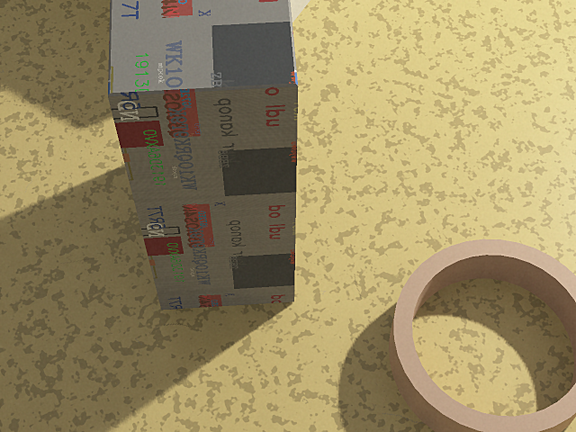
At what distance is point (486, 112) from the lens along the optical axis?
53.3cm

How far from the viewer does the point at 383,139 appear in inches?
20.68

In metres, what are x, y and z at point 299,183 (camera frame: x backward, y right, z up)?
(-0.512, 0.006, 0.016)

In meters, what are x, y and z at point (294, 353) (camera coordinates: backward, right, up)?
(-0.467, 0.003, -0.062)

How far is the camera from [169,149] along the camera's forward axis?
1.187 feet

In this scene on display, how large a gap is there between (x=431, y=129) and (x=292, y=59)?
0.202 metres

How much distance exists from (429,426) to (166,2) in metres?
0.218

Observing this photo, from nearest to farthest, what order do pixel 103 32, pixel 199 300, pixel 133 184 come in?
pixel 133 184 → pixel 199 300 → pixel 103 32

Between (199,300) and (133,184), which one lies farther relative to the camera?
(199,300)

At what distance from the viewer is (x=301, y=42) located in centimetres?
55.7

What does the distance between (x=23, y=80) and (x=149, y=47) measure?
223 mm

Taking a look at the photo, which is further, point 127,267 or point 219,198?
point 127,267

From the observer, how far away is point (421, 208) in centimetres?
50.5

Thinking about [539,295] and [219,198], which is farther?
[539,295]

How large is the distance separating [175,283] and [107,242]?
0.191 feet

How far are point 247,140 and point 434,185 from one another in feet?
0.573

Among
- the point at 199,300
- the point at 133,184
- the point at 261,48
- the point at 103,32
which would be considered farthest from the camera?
the point at 103,32

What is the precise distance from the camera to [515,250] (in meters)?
0.466

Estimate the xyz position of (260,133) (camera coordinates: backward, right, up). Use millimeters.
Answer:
(-357, -10, 29)

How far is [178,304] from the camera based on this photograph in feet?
1.550

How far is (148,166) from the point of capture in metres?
0.370

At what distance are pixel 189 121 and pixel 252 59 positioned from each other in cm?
3.0

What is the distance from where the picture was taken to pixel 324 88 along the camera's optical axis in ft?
1.775
